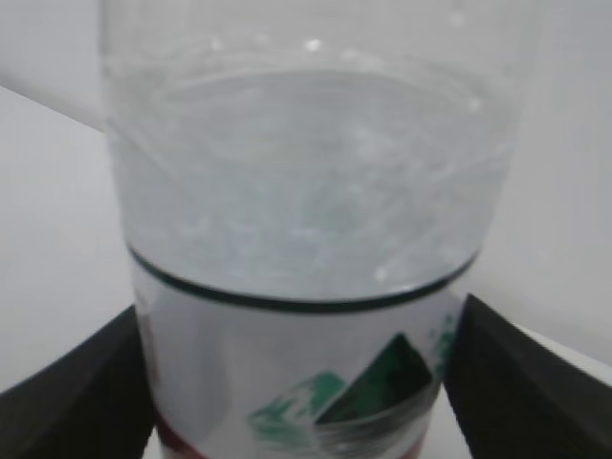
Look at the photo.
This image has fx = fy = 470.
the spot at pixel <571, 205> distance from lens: 223 mm
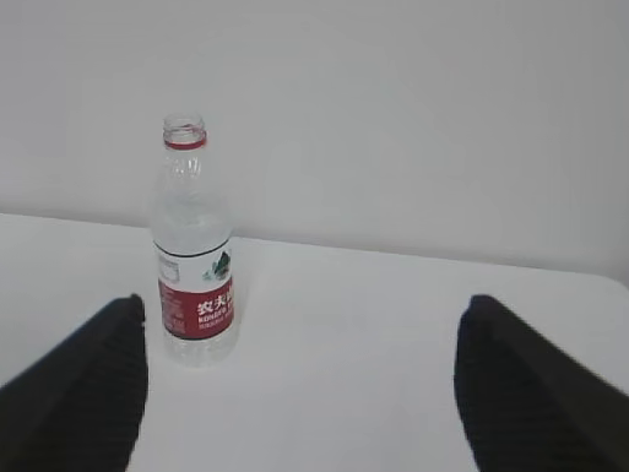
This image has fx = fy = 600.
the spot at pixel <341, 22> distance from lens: 547 mm
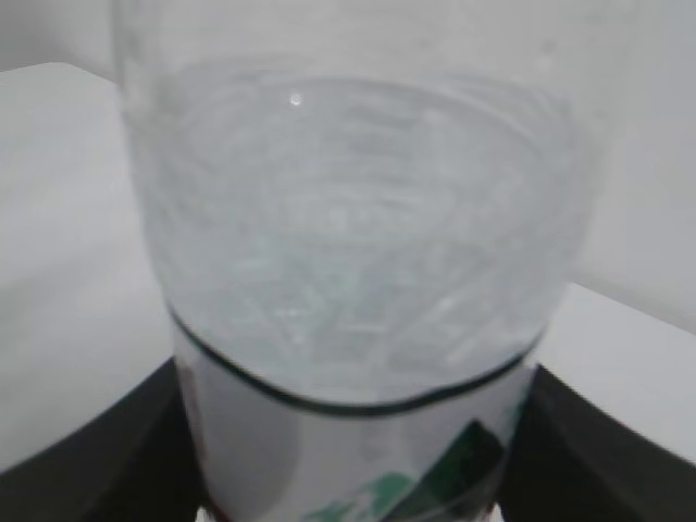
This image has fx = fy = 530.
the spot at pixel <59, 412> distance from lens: 299 mm
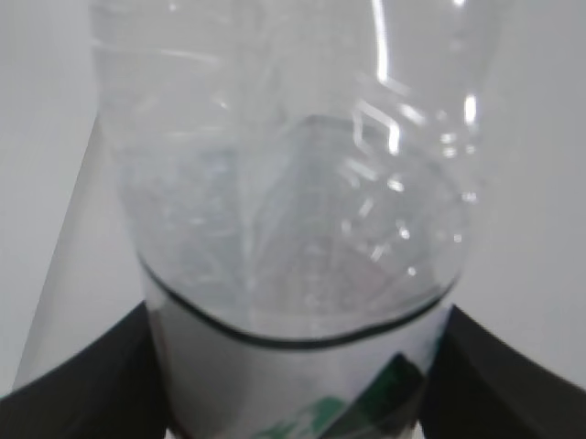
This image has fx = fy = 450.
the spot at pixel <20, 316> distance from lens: 407 mm
